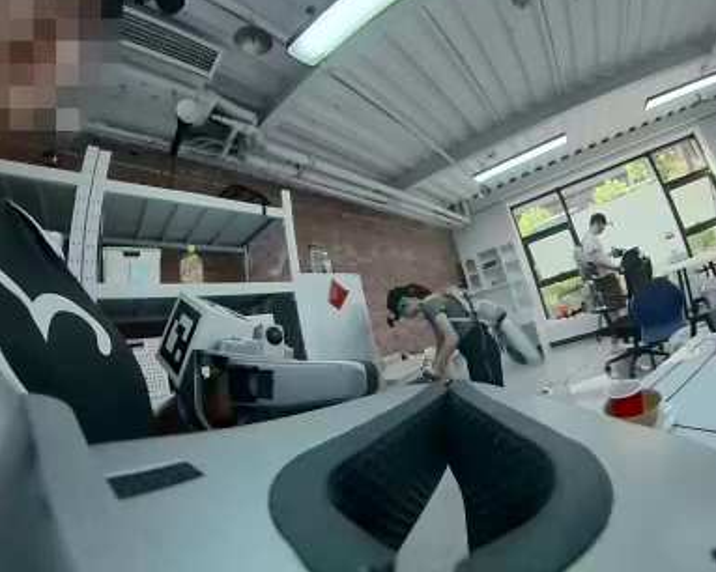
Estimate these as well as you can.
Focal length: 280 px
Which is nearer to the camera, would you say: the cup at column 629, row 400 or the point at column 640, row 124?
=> The cup at column 629, row 400 is closest.
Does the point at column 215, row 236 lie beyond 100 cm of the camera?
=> yes
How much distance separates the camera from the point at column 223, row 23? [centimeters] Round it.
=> Roughly 127 cm.
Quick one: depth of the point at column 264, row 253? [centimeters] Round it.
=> The depth is 185 cm.
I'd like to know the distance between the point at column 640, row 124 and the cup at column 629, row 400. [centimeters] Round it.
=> That's roughly 486 cm.
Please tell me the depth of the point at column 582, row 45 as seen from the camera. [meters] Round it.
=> 1.35 m or so.
